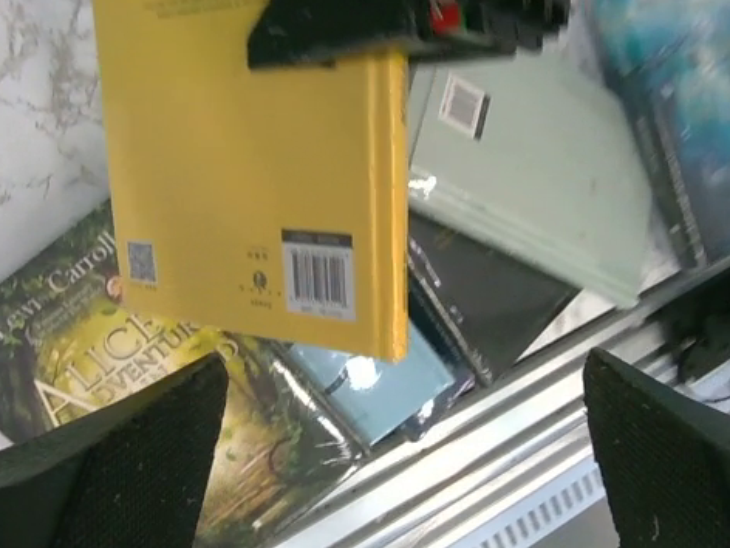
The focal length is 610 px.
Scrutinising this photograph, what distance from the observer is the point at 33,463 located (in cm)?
8.6

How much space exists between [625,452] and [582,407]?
38.3 centimetres

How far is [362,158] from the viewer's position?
206 mm

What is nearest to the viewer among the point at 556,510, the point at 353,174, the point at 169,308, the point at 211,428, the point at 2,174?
the point at 211,428

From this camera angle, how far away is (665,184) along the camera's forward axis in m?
0.443

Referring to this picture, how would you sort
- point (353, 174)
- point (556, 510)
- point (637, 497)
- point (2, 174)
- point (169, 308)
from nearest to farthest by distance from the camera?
point (637, 497)
point (353, 174)
point (169, 308)
point (2, 174)
point (556, 510)

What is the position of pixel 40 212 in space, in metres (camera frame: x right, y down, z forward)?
(-0.189, -0.035, 0.367)

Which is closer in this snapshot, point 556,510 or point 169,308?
point 169,308

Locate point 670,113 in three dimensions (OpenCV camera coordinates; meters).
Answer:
(0.225, -0.118, 0.433)

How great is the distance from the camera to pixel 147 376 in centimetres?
35.4

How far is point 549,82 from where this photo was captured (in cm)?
41.7

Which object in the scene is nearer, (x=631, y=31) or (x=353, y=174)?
(x=353, y=174)

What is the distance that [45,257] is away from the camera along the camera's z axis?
0.340m

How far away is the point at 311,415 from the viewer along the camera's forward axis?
370 mm

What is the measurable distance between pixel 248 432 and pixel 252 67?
22.6cm

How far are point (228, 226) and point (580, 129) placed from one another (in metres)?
0.289

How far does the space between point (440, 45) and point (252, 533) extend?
1.025 feet

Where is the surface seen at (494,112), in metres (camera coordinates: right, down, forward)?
(0.084, -0.105, 0.390)

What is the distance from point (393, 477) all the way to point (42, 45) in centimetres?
35.2

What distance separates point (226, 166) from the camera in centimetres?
23.8

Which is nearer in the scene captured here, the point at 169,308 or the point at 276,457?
the point at 169,308

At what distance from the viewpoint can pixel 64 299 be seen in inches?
13.54
